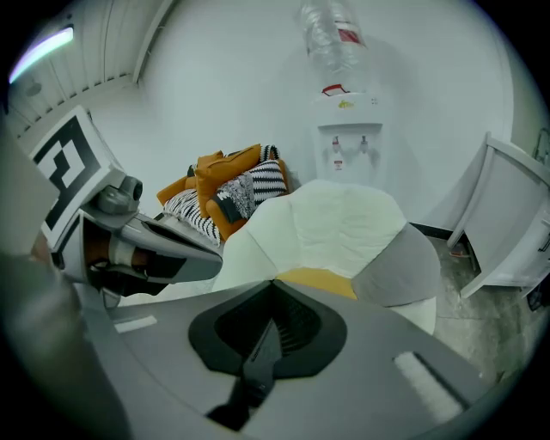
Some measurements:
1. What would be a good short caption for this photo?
Gripper's view of a room corner
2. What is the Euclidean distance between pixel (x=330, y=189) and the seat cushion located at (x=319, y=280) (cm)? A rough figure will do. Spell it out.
Forty centimetres
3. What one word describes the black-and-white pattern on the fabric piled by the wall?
Striped
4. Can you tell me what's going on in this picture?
A wide-angle, fisheye view from a gripper shows a white-walled room with a water dispenser, a big padded seat or cushion, a pile of orange and black-and-white cushions, and a white cabinet.
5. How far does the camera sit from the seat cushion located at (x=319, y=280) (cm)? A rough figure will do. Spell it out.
Fifty-three centimetres
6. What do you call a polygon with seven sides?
A heptagon
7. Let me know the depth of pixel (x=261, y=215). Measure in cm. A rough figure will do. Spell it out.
Sixty-two centimetres
